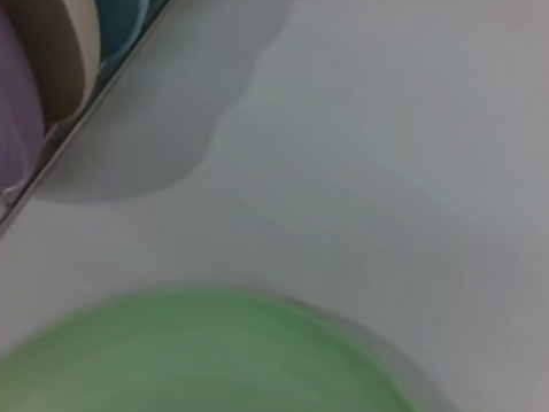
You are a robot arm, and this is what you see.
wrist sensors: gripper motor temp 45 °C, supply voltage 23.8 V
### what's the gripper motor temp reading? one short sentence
The gripper motor temp is 45 °C.

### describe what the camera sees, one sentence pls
A round green plate-like dish sits partly in view on a plain pale surface, with purple, beige and blue dishes standing in a rack in the corner.

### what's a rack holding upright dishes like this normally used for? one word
Drying

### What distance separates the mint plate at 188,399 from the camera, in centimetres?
24.3

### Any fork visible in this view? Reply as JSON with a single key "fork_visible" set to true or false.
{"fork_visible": false}

